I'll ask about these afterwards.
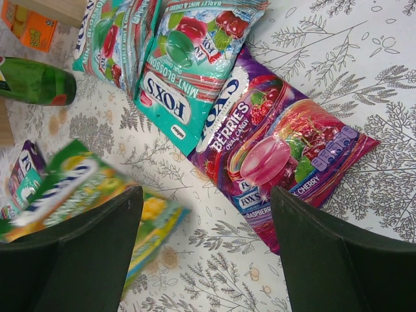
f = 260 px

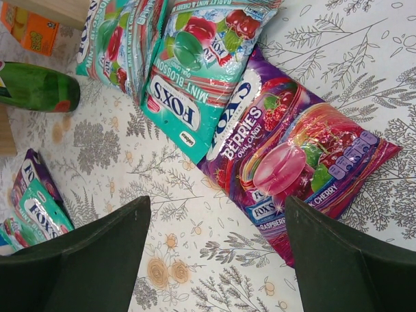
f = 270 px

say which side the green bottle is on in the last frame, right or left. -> left
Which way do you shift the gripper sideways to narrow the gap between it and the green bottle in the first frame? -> left
